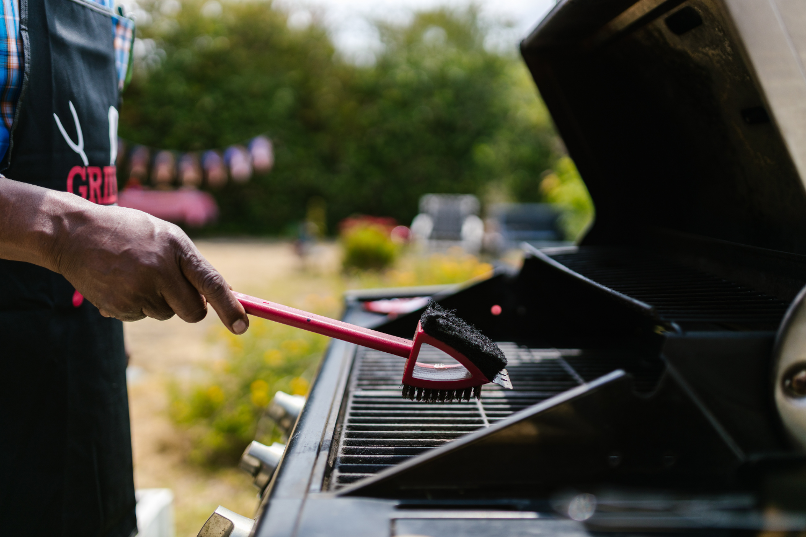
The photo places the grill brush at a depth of 0.70 m.
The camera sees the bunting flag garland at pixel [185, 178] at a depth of 3.88 m.
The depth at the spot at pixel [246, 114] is 4.06 m.
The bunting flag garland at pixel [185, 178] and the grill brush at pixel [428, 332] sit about 3.49 m from each other.
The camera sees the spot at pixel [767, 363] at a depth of 0.65 m.
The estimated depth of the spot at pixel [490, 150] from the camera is 4.00 m.
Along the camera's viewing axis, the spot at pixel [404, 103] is 4.09 m out.
